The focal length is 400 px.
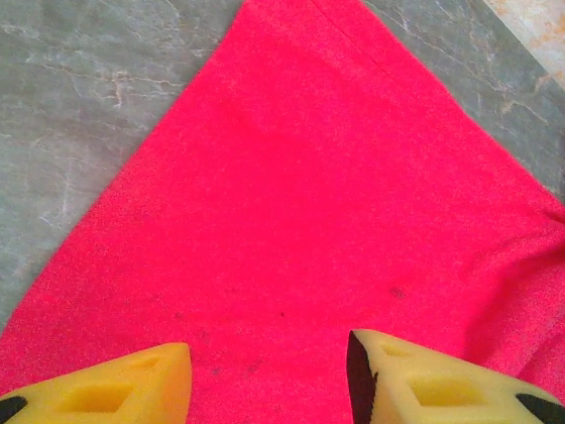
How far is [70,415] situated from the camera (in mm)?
60

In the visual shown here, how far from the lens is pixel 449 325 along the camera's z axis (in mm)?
315

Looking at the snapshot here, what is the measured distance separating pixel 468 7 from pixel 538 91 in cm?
11.9

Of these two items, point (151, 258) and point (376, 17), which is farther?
point (376, 17)

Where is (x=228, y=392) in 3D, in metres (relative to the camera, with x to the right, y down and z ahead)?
(-0.031, 0.103, 0.226)

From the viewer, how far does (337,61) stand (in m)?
0.295

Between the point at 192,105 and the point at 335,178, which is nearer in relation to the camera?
the point at 192,105

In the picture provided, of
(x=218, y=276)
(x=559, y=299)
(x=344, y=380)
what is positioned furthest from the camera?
(x=559, y=299)

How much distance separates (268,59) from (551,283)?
30.4cm

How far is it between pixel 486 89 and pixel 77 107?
353mm

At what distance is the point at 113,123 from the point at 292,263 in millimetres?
136

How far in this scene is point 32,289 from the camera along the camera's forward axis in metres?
0.187

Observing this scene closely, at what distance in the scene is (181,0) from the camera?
242 millimetres

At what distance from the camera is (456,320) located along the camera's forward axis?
1.048ft

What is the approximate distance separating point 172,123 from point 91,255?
8.7 cm

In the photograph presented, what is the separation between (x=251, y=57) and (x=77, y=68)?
0.108 metres

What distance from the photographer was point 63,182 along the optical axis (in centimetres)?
19.9

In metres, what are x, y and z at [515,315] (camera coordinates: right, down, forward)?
(0.190, 0.085, 0.333)

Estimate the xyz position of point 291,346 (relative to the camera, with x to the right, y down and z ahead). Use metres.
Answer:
(0.005, 0.084, 0.248)

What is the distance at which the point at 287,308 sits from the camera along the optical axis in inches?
9.85

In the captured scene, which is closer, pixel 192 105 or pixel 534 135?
pixel 192 105

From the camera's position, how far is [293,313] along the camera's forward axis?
0.252 metres

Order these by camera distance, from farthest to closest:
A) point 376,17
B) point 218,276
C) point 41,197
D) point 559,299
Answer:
point 559,299, point 376,17, point 218,276, point 41,197
